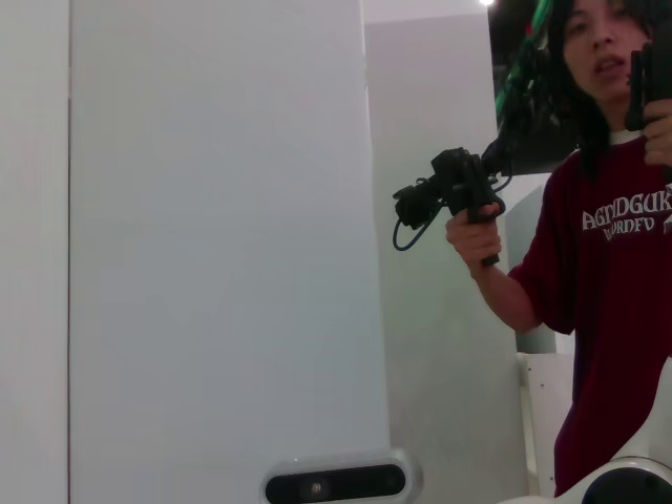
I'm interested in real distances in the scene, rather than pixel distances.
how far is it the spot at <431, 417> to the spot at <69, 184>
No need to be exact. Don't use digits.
One thousand ninety-six millimetres
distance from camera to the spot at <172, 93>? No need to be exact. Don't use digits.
Seven hundred eighty-two millimetres
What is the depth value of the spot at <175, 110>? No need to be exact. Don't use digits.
Seven hundred seventy-eight millimetres
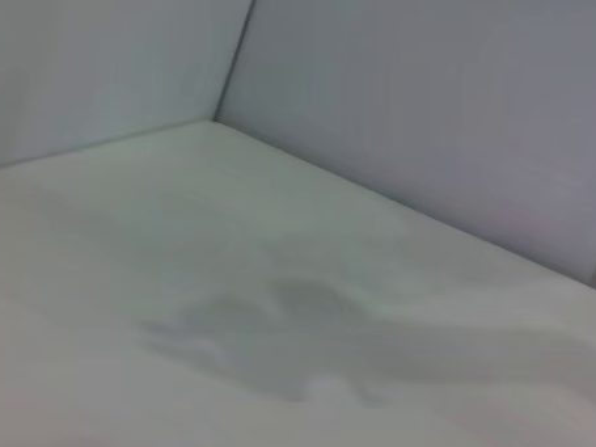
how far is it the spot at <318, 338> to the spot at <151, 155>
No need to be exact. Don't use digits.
Two hundred forty-eight millimetres
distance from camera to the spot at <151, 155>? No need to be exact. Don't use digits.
Six hundred twenty-five millimetres
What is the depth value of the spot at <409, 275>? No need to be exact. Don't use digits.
Five hundred eighty-four millimetres
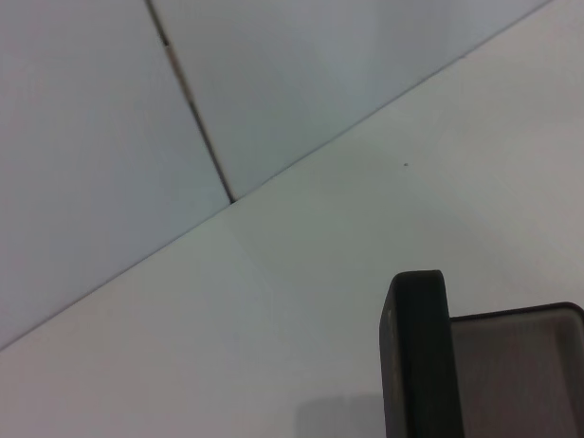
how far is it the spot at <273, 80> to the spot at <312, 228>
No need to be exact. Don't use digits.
One hundred fourteen millimetres
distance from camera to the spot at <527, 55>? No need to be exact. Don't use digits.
Five hundred nineteen millimetres
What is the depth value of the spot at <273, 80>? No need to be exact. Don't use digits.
Four hundred nineteen millimetres
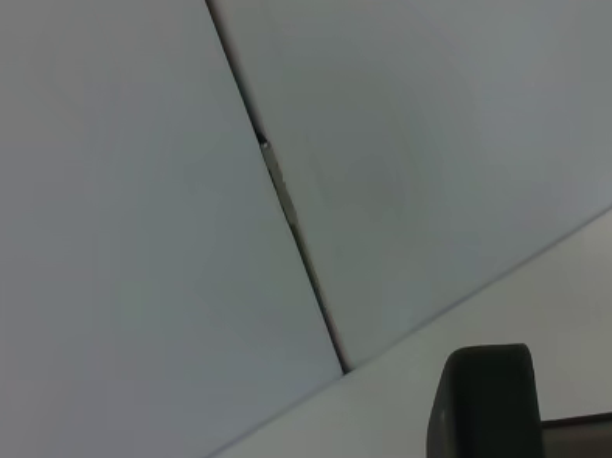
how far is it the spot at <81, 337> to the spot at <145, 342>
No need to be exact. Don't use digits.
Twenty-nine millimetres
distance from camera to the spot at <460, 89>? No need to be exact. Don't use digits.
Four hundred millimetres
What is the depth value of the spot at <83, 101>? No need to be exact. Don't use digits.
Three hundred fifteen millimetres
